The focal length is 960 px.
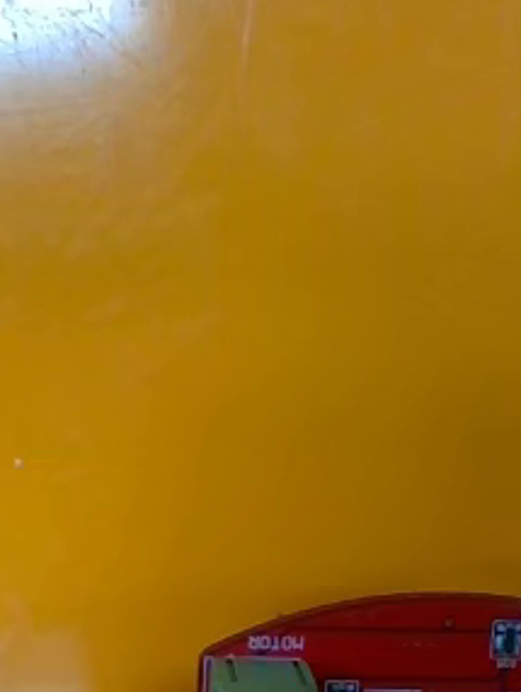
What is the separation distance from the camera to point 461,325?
12.3cm

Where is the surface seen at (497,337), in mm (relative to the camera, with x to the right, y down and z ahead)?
(29, -1, 123)

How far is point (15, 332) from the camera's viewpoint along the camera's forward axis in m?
0.120

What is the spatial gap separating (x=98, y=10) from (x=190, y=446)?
0.174 feet

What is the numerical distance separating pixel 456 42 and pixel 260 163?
2.6 cm

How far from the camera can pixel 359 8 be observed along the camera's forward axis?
11.7cm

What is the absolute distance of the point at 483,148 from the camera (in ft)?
0.394

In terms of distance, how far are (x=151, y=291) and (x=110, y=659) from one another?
0.051 metres

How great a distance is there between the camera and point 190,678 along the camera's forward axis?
5.02 inches

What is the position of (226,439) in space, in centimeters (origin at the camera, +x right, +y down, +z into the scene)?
(-0.4, 1.2, 12.3)

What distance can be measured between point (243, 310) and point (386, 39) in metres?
0.035

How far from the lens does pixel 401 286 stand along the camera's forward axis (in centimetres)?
12.2

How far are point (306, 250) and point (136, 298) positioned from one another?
0.070ft

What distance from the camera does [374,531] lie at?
12.6 cm

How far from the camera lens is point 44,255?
0.119 m

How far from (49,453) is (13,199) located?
0.032m

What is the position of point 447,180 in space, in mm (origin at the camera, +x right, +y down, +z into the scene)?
(22, -19, 120)

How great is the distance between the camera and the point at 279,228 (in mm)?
120
